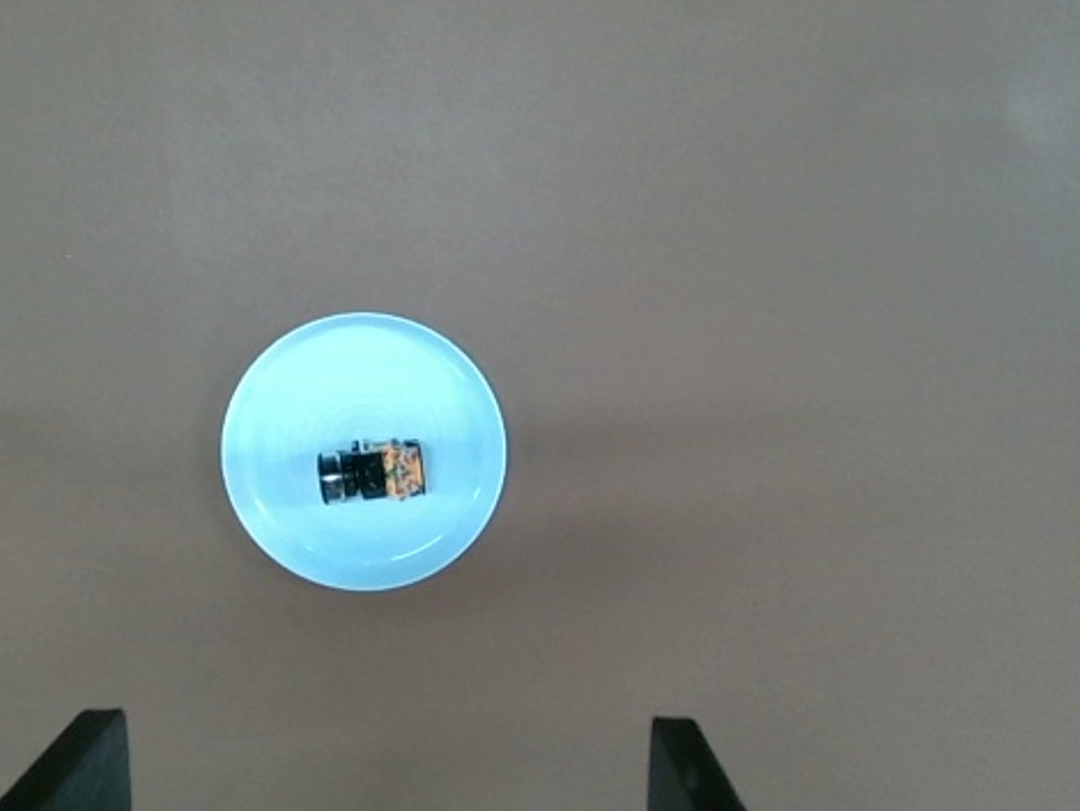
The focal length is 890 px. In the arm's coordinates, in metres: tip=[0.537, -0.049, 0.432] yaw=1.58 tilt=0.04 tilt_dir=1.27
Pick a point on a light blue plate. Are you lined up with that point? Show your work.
Light blue plate: pixel (341, 382)
Spot straight below the gripper: (406, 421)
Offset right in the picture ≈ -0.043 m
Offset up in the picture ≈ 0.027 m
Picture right, in the arm's axes = (cos(yaw), sin(yaw)) = (cos(1.58), sin(1.58)) = (-0.009, 1.000)
Picture up, in the arm's axes = (-sin(yaw), cos(yaw)) = (-1.000, -0.009)
Move = offset right · picture right + offset up · picture up = -0.043 · (-0.009, 1.000) + 0.027 · (-1.000, -0.009) = (-0.027, -0.043) m
New position = tip + move = (0.537, -0.049) + (-0.027, -0.043) = (0.510, -0.092) m
Distance to move = √((-0.027)² + (-0.043)²) = 0.051 m
Lined up (within 0.02 m)? 0.051 ≥ 0.02, so no
